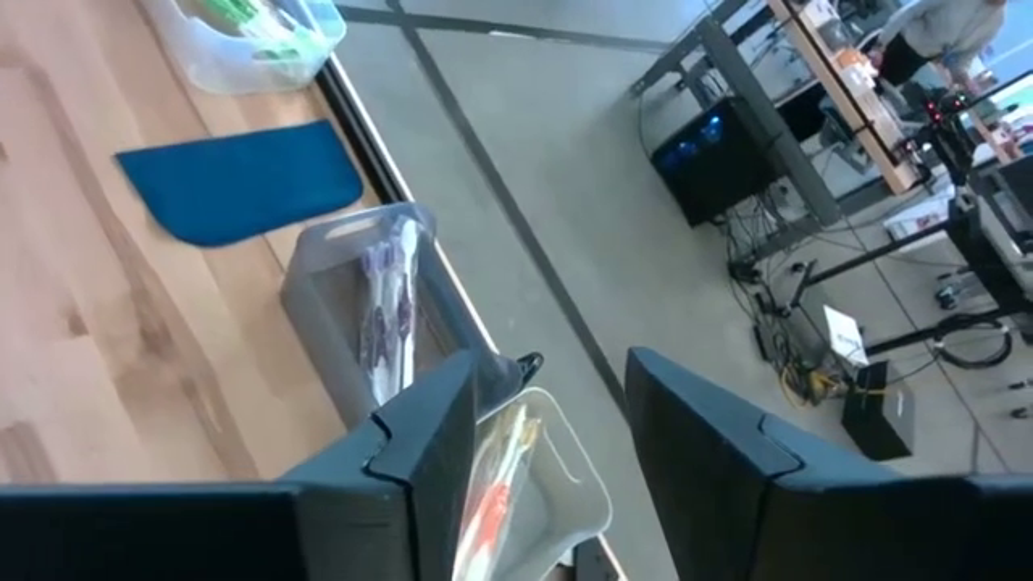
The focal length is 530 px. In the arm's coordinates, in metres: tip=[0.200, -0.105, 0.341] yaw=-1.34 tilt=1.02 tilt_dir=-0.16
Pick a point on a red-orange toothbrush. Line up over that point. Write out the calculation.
Red-orange toothbrush: at (502, 478)
Going straight down, the gripper lands at: (255, 535)
Offset right in the picture ≈ 0.172 m
Offset up in the picture ≈ 0.051 m
Picture right, in the arm's axes = (cos(yaw), sin(yaw)) = (cos(-1.34), sin(-1.34)) = (0.229, -0.973)
Picture up, in the arm's axes = (-sin(yaw), cos(yaw)) = (0.973, 0.229)
Move = offset right × picture right + offset up × picture up = 0.172 × (0.229, -0.973) + 0.051 × (0.973, 0.229) = (0.089, -0.156) m
New position = tip + move = (0.200, -0.105) + (0.089, -0.156) = (0.289, -0.261) m
Distance to move = √(0.089² + (-0.156)²) = 0.180 m
Lined up to begin with (within 0.02 m)? 0.180 ≥ 0.02, so no
